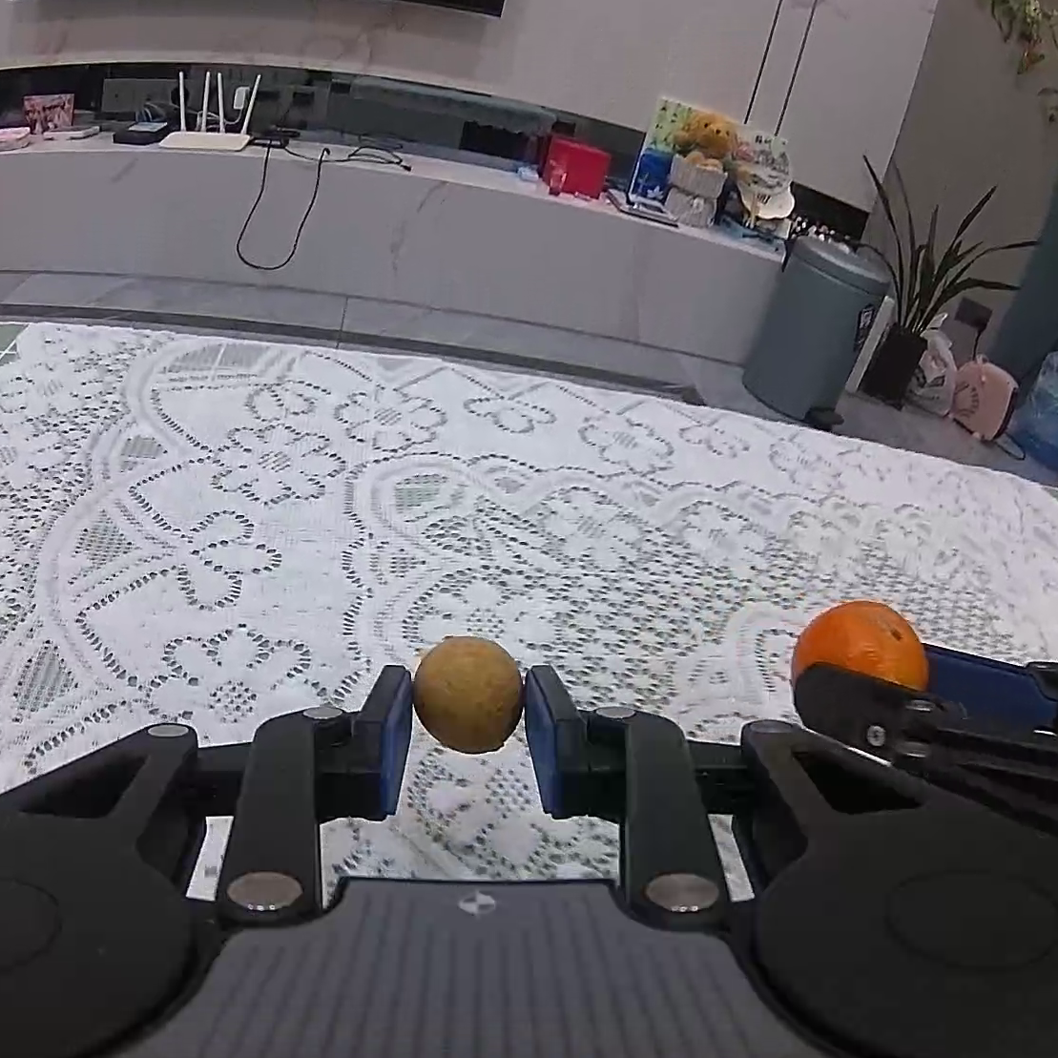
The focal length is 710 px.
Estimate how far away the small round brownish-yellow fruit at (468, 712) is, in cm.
15.5
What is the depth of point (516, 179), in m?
1.574
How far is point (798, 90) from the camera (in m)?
1.519
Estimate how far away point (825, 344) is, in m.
1.463
